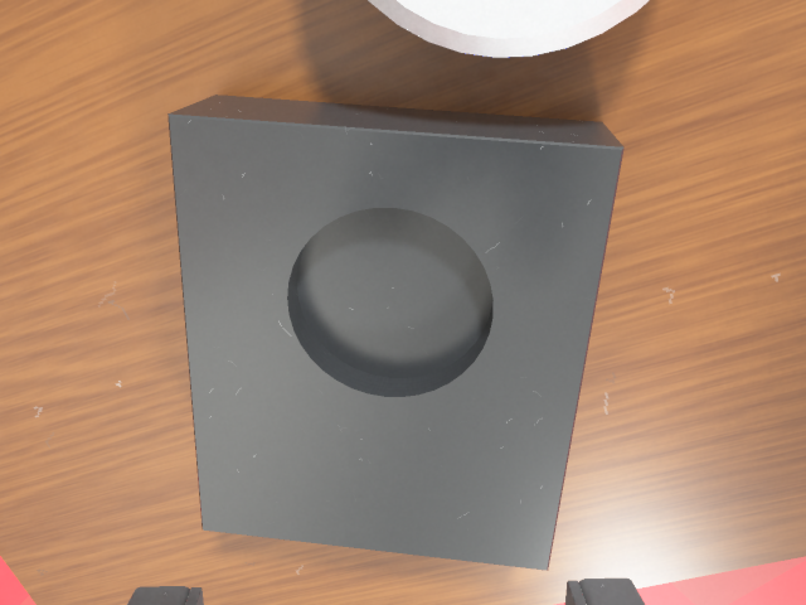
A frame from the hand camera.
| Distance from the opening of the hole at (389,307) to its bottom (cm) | 1cm |
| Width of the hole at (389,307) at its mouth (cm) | 5cm |
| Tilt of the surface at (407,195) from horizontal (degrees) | 0 degrees |
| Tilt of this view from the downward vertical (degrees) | 25 degrees |
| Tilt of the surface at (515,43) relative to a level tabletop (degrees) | 43 degrees |
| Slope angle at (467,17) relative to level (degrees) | 0 degrees |
